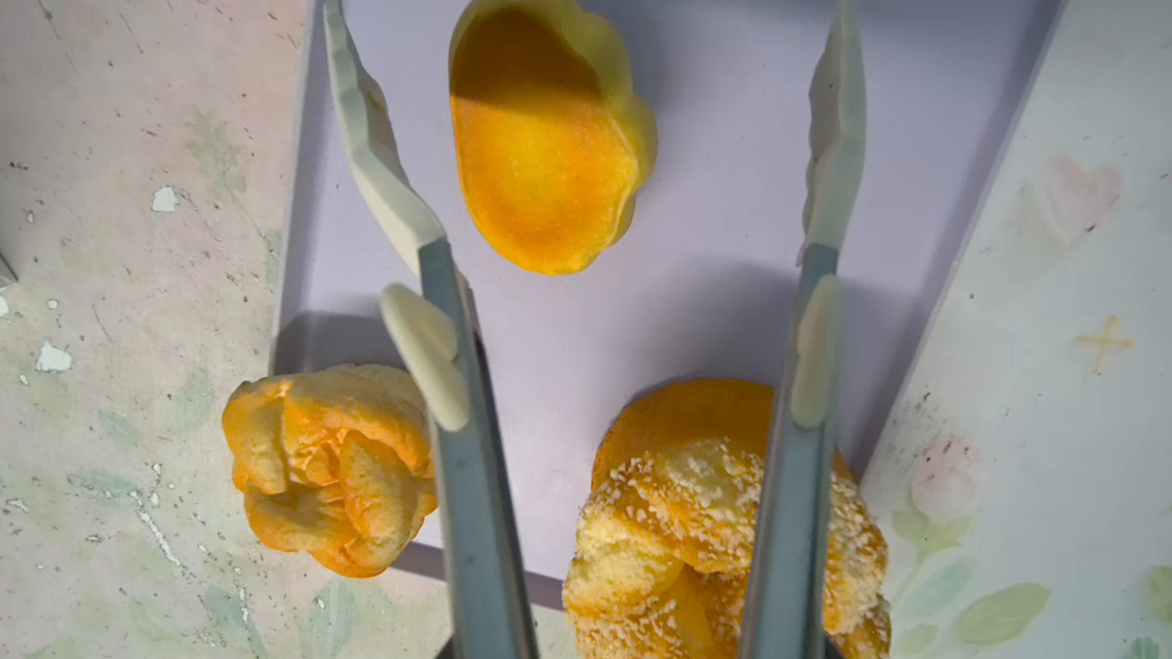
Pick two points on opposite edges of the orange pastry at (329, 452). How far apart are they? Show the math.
Actual size ≈ 8.2 cm
Opposite edges: (316, 372), (351, 576)
Size in pixels = √((351 − 316)² + (576 − 372)²) = 207 px
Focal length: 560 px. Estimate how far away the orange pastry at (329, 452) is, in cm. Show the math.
Distance from the camera = focal length × actual size ÷ size in pixels = 560 × 8.2 ÷ 207 = 22.2 cm
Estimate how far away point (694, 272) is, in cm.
24.6
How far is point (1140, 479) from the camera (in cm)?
27.7
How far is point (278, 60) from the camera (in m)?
0.23
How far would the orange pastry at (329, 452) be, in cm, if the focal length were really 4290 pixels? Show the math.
Distance from the camera = focal length × actual size ÷ size in pixels = 4290 × 8.2 ÷ 207 = 169.9 cm
